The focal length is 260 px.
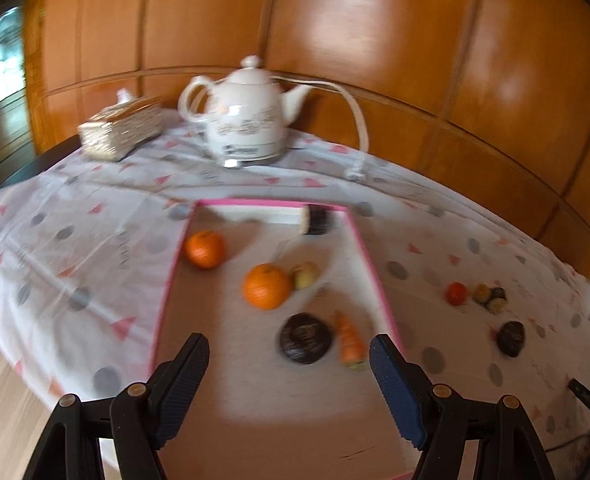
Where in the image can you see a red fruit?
[456,292]

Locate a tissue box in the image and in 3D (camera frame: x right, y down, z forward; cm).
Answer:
[122, 129], at (-34.0, -23.2, 40.8)

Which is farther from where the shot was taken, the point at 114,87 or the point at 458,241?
the point at 114,87

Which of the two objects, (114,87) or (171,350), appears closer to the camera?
(171,350)

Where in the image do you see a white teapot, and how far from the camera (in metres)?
(247,118), 0.387 metres

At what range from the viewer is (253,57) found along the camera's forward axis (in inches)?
14.38

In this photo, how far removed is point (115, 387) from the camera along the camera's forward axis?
0.146 meters

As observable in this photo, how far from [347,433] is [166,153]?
1.721ft

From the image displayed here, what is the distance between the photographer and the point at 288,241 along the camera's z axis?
0.303m

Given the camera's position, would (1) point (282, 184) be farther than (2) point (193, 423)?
Yes

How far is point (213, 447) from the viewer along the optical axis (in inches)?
5.12

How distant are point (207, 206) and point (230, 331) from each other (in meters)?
0.161

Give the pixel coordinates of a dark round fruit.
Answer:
(304,338)

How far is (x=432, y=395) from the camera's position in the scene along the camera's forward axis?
0.213 ft

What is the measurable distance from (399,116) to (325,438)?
1.746 feet

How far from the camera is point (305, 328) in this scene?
7.63 inches

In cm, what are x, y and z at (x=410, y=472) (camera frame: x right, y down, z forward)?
(9.2, 17.5, 12.6)

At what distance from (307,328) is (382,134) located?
44.5 centimetres

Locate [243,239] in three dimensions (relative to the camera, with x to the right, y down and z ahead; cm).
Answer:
(-5.9, -0.1, 29.4)

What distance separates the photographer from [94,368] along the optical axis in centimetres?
15.1

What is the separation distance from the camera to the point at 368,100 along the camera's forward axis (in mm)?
457

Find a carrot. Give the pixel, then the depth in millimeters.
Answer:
(349, 342), 197 millimeters

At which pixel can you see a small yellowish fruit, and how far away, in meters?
(305,275), 0.241 meters
